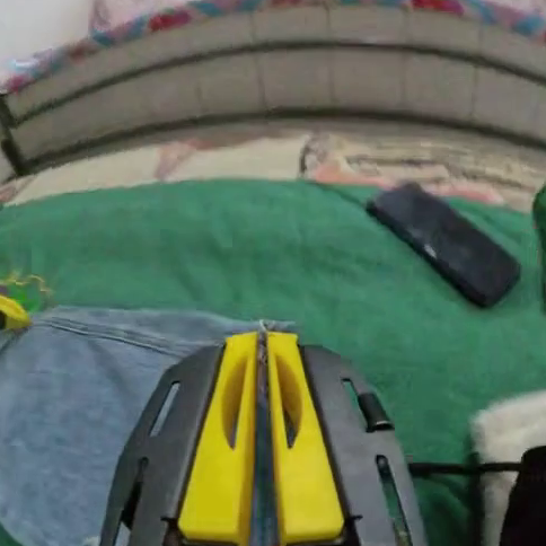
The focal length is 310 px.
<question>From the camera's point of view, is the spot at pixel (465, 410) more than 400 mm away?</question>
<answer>No.</answer>
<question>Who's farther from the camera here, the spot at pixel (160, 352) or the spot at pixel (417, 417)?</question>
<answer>The spot at pixel (160, 352).</answer>
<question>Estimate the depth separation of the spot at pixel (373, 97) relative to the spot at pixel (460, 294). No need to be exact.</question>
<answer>800 mm.</answer>
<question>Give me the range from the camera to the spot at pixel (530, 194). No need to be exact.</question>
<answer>525 mm.</answer>
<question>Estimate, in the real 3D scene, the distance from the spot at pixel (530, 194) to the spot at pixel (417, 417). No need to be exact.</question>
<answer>568 mm.</answer>
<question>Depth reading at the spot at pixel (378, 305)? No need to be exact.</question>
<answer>358 mm.</answer>
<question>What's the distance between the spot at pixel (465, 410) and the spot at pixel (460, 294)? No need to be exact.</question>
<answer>151 mm.</answer>
